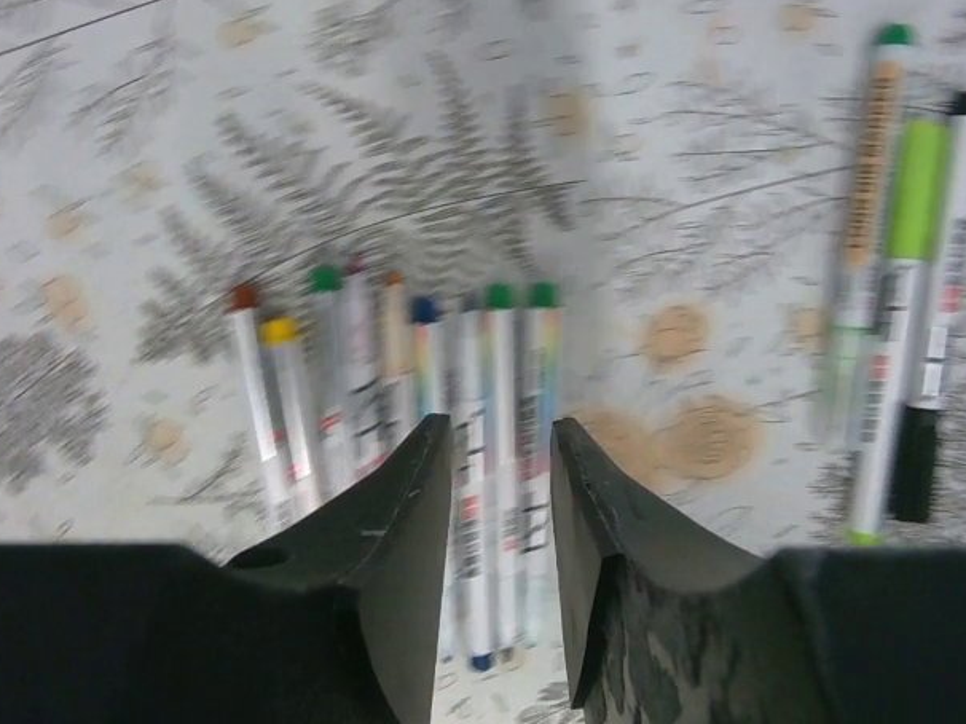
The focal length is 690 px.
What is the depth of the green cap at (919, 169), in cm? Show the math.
True span: about 4.2 cm
Edges: (908, 259), (926, 120)
Span in pixels = sqrt((926 - 908)^2 + (259 - 120)^2) = 140 px
Depth = focal length * true span / span in pixels = 690 * 4.2 / 140 = 20.7 cm
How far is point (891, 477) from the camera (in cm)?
22.8
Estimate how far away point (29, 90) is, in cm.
22.5
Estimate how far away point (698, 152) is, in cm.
22.2
